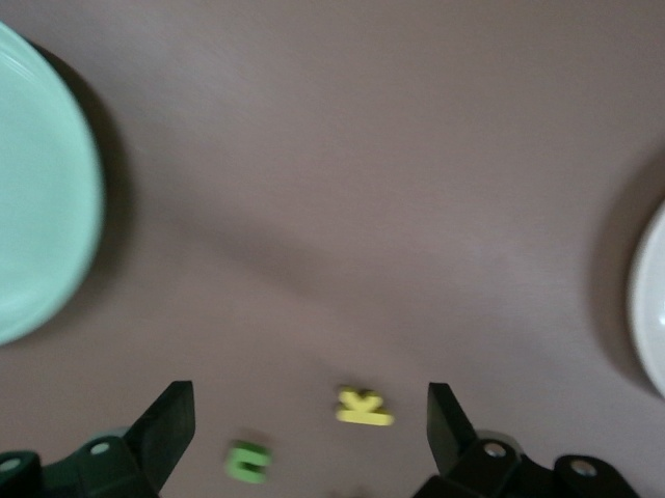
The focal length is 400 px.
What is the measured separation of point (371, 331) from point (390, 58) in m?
0.171

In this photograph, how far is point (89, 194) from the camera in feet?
0.743

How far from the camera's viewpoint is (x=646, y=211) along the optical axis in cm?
25.8

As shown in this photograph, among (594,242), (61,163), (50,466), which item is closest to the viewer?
(50,466)

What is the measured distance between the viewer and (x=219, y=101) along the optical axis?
0.241 meters

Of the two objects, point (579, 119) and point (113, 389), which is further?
point (113, 389)

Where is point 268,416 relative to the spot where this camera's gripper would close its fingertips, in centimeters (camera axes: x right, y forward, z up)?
(-3.6, 11.1, -5.0)

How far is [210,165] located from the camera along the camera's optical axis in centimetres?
24.7

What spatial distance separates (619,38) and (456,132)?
0.111 meters

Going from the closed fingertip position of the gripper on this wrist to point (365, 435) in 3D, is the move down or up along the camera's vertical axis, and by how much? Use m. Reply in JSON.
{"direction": "down", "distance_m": 0.064}

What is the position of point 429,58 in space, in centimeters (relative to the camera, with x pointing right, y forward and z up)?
(5.6, 24.0, 11.7)

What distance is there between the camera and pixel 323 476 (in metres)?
0.283

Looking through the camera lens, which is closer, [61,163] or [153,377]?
[61,163]

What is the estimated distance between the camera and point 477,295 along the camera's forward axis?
0.867 feet

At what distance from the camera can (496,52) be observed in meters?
0.241

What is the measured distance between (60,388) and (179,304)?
10.1 cm

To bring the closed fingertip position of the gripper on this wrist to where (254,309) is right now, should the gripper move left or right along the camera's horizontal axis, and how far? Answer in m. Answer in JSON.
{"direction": "left", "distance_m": 0.043}

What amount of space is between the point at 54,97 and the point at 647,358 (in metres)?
0.391

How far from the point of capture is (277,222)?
0.254 m

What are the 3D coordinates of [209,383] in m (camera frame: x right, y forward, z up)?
(-0.085, 0.270, -0.088)

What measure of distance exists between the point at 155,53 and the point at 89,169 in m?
0.080

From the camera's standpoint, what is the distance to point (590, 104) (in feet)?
0.809

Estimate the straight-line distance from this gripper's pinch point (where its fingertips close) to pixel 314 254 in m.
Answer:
0.112

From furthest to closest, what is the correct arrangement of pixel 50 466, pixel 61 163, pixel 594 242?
pixel 594 242 > pixel 61 163 > pixel 50 466

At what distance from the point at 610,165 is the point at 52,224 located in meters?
0.350

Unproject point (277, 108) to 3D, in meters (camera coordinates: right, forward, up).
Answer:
(-0.035, 0.243, 0.088)

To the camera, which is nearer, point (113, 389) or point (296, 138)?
point (296, 138)
